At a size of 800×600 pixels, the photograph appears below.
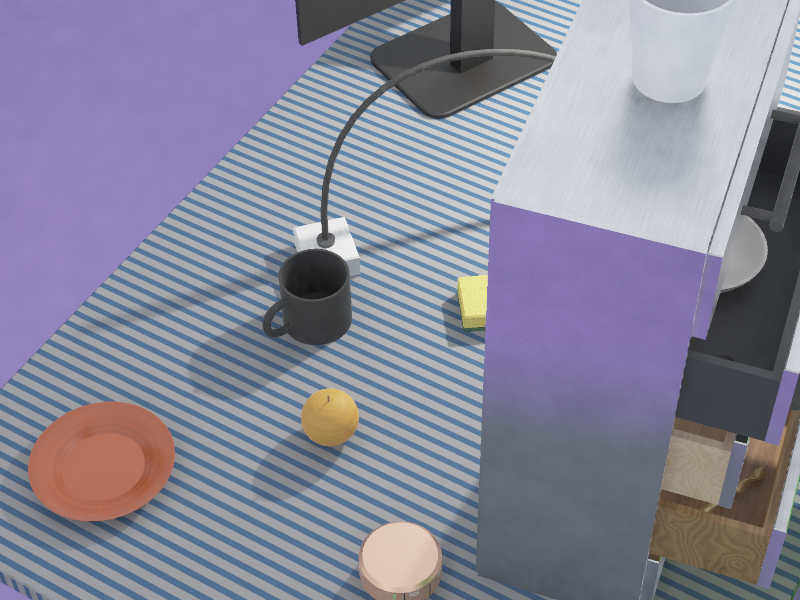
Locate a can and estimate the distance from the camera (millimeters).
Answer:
(400, 562), 1574 millimeters

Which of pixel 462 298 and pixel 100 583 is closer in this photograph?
pixel 100 583

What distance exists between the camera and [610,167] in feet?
3.999

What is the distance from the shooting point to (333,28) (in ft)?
6.403

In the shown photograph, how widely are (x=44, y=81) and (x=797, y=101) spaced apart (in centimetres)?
172.1

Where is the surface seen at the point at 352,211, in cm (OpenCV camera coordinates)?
(-6.0, -11.1, 195.4)

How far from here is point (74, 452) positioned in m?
1.709

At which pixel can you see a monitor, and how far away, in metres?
[438, 40], 2.158 metres

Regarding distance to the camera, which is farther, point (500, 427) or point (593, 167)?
point (500, 427)

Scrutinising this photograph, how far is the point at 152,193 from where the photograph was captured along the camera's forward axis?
3003mm

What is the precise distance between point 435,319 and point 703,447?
0.550 m

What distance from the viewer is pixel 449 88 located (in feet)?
6.861

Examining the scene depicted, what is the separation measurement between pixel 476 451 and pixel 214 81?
1699 mm

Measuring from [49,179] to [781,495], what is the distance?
1.965 metres

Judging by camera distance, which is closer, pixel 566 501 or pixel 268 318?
pixel 566 501

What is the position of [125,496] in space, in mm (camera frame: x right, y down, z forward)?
(-294, 211, 1666)

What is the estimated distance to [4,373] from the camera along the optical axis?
8.899 ft

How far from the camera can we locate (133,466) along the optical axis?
66.75 inches

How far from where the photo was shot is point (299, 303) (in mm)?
1760
